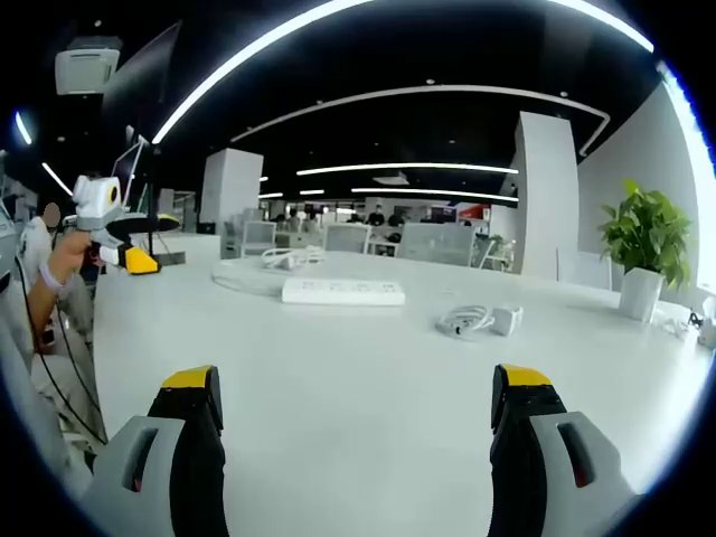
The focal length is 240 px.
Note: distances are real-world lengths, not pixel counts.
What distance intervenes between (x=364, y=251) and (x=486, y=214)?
3.11 m

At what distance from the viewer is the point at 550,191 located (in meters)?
1.78

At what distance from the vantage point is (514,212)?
3.64 m

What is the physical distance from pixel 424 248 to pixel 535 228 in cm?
162.4

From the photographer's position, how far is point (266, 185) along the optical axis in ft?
14.93

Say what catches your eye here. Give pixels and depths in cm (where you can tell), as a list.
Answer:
- power strip [342,291]: 37.4 cm
- charger [506,320]: 27.2 cm
- white pillar [546,196]: 182.1 cm
- white desk [369,369]: 19.7 cm
- potted green plant [646,248]

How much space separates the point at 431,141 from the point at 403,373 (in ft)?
12.74

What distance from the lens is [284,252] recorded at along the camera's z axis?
666 mm

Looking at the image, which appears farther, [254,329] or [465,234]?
[465,234]

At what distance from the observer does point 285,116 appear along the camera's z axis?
9.238 feet

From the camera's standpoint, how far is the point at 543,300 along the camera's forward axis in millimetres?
475

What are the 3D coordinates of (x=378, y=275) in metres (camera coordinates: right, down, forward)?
(0.059, 0.026, 0.661)

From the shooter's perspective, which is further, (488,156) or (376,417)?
(488,156)

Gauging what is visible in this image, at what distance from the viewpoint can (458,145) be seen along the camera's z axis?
10.417 ft

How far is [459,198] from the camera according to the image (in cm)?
414.2

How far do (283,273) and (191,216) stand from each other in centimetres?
492.8

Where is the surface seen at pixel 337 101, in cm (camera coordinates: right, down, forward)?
(-25.4, -207.7, 242.8)

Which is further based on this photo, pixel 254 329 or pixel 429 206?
pixel 429 206
